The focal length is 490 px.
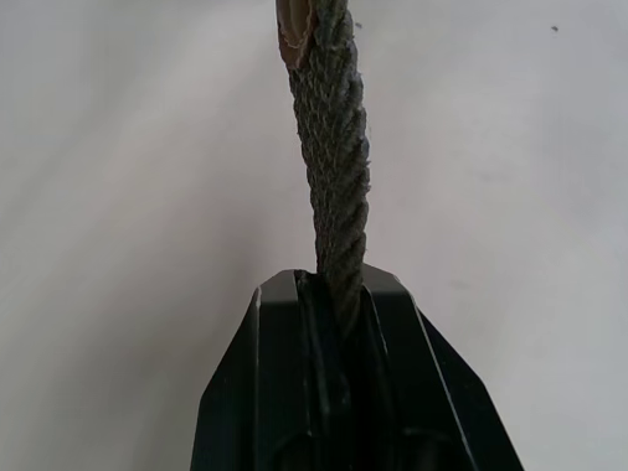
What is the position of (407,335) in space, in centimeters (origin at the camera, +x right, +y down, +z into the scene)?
(1.3, 1.3, 6.6)

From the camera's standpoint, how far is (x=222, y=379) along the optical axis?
0.062 metres

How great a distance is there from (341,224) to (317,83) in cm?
2.2

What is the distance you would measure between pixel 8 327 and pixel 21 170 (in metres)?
0.055

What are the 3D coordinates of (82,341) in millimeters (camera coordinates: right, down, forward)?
(-67, 30, 135)

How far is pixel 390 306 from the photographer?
0.070 m

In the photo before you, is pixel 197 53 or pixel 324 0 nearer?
pixel 324 0

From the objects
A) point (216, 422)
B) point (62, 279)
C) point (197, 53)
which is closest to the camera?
point (216, 422)

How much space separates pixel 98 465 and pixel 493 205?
0.471 feet

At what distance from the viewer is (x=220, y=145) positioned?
0.167 m

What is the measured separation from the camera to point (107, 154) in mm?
164

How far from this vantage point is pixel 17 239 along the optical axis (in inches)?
5.84

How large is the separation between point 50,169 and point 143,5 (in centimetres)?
8.2

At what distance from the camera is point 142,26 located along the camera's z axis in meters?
0.190

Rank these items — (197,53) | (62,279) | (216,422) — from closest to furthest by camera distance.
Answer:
(216,422) → (62,279) → (197,53)

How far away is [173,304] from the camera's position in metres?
0.142

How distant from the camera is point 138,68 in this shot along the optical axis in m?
0.181

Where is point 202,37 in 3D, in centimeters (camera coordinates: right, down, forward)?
(-4.4, -7.8, 18.9)

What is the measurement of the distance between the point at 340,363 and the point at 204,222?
3.94 inches

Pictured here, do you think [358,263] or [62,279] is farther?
[62,279]

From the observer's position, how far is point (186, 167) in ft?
0.534

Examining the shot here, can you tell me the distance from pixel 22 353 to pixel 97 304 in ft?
0.079
